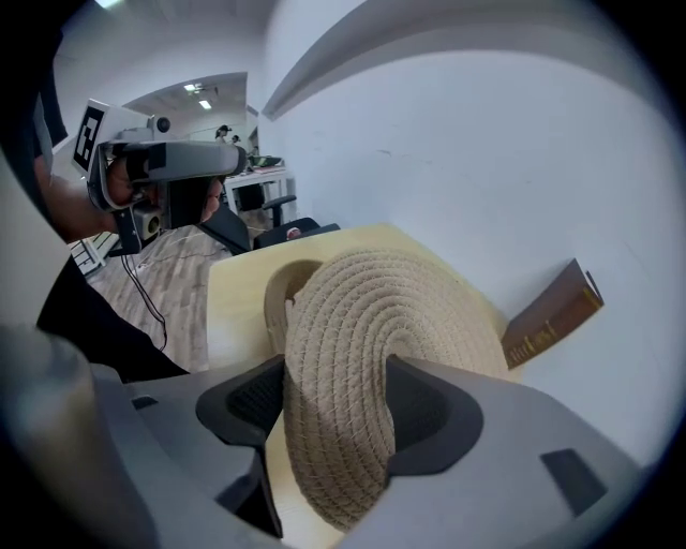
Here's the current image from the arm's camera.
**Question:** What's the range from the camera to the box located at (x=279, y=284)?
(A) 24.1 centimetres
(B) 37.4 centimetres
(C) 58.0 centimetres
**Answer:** (A) 24.1 centimetres

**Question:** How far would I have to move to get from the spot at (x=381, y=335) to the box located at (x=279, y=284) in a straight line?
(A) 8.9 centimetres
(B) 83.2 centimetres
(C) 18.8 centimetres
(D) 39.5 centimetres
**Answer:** (C) 18.8 centimetres

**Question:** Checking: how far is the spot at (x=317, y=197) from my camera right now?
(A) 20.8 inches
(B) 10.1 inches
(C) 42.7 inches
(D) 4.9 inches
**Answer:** (C) 42.7 inches

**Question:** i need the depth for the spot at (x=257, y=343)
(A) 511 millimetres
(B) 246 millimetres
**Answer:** (B) 246 millimetres

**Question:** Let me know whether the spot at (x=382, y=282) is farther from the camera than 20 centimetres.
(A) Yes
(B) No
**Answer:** (B) No

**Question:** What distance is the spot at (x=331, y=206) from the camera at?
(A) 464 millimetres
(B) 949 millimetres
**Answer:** (B) 949 millimetres

